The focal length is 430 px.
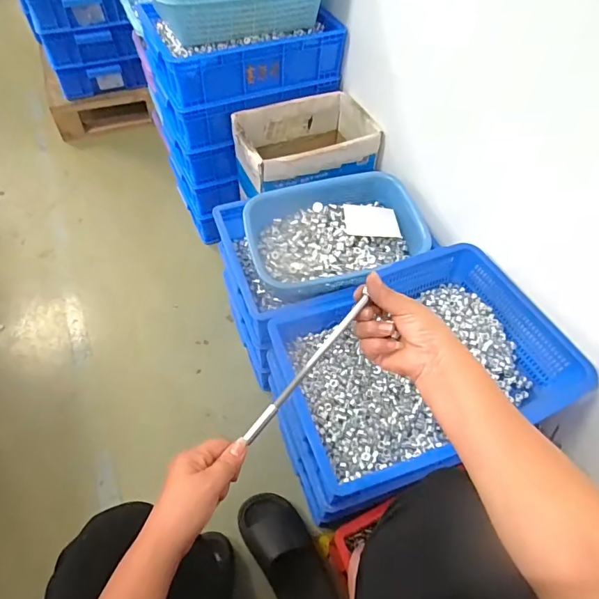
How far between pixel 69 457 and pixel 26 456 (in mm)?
78

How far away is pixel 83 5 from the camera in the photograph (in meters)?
1.29

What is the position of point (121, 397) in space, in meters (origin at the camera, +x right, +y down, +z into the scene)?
(-0.402, 0.221, 0.966)

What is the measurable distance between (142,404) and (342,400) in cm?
49.5

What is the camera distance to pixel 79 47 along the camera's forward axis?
1350mm

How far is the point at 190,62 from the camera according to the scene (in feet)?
2.87

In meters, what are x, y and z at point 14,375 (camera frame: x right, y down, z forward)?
(-0.640, 0.170, 0.961)

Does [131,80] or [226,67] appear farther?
[131,80]

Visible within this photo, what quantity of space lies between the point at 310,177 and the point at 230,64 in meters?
0.29

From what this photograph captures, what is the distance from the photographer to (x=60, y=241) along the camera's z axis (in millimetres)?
1248

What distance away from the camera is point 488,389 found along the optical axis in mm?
405

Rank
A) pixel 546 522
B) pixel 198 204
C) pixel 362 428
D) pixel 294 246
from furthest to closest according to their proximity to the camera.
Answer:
pixel 198 204 > pixel 294 246 > pixel 362 428 > pixel 546 522

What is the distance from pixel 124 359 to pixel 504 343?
836mm

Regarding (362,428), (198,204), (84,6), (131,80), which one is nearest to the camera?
(362,428)

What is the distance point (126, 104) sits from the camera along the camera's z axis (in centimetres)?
154.3

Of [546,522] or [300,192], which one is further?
[300,192]

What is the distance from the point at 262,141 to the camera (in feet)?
3.51

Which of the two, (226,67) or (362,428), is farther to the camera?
(226,67)

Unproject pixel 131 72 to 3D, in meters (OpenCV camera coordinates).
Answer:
(-0.586, -0.793, 1.489)

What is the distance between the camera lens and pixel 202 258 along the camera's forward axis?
4.109 feet

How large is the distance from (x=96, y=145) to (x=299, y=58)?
35.54 inches

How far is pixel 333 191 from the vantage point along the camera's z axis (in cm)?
93.7

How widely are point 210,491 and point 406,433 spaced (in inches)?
15.62
